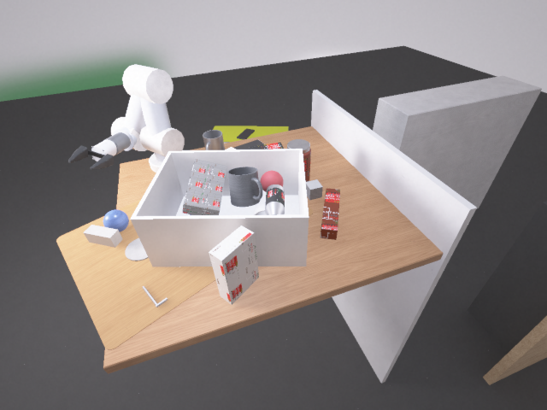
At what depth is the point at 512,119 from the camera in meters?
1.71

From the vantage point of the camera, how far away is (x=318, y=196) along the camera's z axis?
977mm

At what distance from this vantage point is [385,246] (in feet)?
2.67

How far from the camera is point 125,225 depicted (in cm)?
87.0

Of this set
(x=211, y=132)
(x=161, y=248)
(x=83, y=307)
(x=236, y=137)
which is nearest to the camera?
(x=161, y=248)

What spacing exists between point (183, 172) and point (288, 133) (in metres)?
0.56

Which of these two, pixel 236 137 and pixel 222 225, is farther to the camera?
pixel 236 137

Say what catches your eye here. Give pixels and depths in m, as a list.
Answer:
- box [330,214]: 0.863 m
- mug [214,143]: 1.159 m
- block [102,236]: 0.824 m
- bottle [274,201]: 0.756 m

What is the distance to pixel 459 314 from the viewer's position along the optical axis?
157.4cm

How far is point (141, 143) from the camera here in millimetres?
1097

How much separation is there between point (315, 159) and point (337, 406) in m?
1.04

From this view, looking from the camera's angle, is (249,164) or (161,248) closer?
(161,248)

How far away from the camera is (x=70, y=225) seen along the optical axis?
2.21 metres

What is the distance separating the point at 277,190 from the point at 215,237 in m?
0.20

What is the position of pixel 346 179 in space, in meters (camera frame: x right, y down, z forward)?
(0.256, -0.088, 1.053)

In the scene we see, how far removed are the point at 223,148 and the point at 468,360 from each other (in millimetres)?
1473

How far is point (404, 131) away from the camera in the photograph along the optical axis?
149.2 cm

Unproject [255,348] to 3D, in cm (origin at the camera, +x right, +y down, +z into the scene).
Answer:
(-8.6, 70.6, 147.6)
